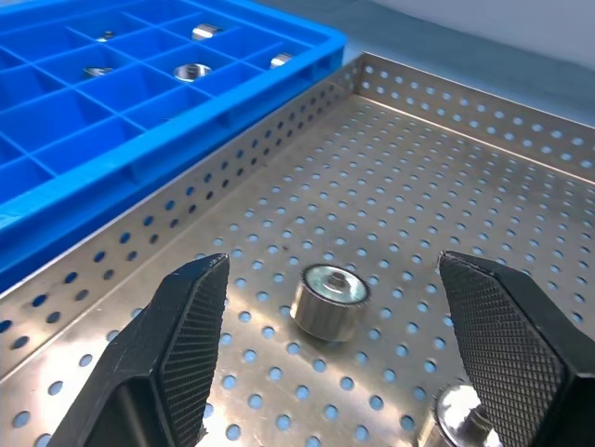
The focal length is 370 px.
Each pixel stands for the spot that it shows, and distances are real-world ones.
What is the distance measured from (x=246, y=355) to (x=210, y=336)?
0.371 feet

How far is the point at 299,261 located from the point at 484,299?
16.1 cm

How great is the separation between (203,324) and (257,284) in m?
0.143

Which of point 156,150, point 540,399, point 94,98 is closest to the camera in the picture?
point 540,399

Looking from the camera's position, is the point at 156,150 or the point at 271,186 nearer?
the point at 156,150

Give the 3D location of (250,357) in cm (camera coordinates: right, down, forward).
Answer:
(-2.2, 6.9, 18.7)

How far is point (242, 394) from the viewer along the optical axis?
0.174 m

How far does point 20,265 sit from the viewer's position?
16.9 cm

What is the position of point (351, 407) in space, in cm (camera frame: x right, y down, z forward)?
(2.8, 8.8, 17.4)

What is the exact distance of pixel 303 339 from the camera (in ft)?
0.645

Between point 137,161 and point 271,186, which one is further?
point 271,186

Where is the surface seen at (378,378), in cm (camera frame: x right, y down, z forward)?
(4.4, 7.9, 18.5)

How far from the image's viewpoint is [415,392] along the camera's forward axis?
0.182 meters

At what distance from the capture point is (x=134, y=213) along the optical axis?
194 millimetres

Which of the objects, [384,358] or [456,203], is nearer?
[384,358]

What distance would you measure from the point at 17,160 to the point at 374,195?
239 millimetres

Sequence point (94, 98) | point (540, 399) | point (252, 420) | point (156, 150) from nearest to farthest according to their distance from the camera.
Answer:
1. point (540, 399)
2. point (252, 420)
3. point (156, 150)
4. point (94, 98)

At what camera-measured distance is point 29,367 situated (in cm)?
17.2

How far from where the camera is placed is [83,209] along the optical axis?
0.186 meters

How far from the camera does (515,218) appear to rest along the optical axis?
284 mm

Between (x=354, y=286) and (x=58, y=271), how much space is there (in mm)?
143

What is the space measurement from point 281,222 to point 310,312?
0.087 meters

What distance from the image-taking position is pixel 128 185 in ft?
0.670
